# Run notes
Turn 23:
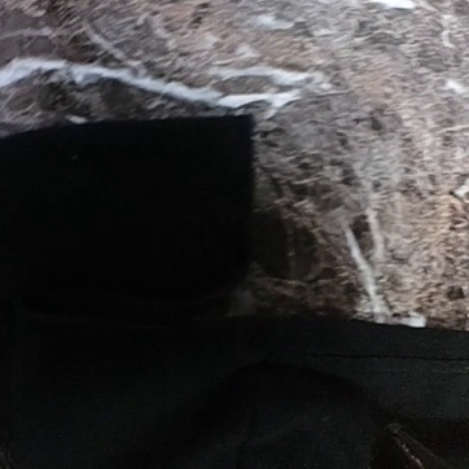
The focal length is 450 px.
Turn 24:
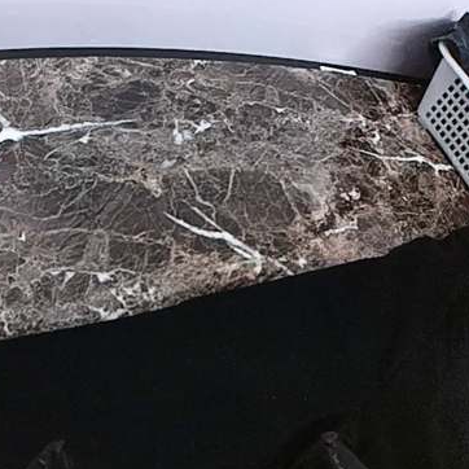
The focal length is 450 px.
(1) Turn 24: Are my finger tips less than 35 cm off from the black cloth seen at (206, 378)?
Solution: Yes.
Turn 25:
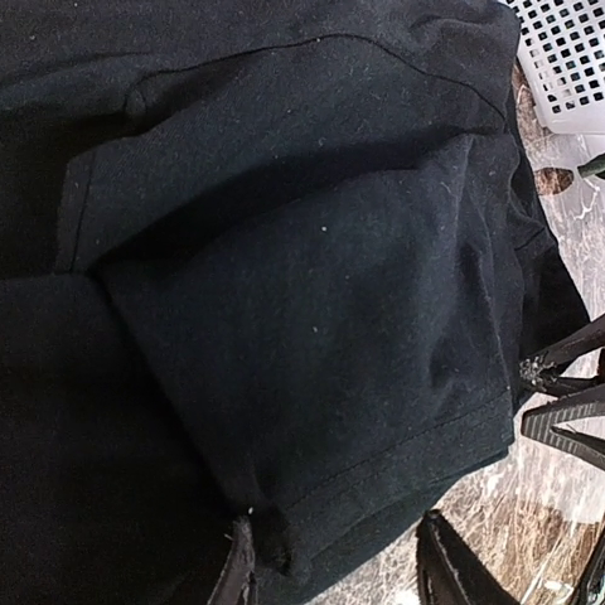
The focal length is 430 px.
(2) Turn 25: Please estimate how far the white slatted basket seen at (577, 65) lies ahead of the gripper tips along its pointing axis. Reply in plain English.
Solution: 25.7 cm.
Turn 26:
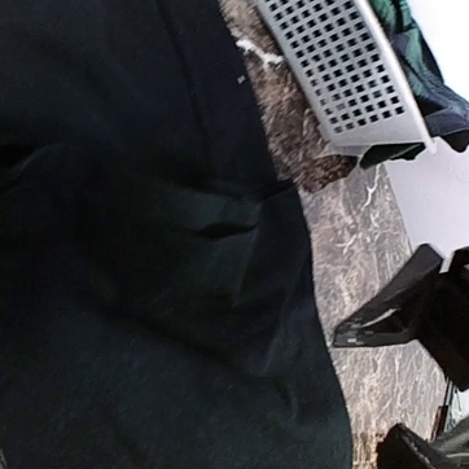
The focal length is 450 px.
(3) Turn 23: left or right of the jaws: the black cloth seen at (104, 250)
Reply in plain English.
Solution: My answer: left.
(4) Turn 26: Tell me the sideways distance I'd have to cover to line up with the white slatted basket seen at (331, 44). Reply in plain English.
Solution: Best guess: 12.9 cm to the right.
